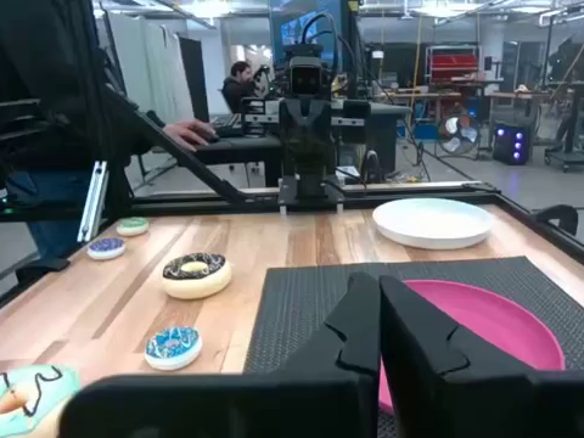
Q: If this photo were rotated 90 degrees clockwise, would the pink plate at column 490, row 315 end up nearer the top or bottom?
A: bottom
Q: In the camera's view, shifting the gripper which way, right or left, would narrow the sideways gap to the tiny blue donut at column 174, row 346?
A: left
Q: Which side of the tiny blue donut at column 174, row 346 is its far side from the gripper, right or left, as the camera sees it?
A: left
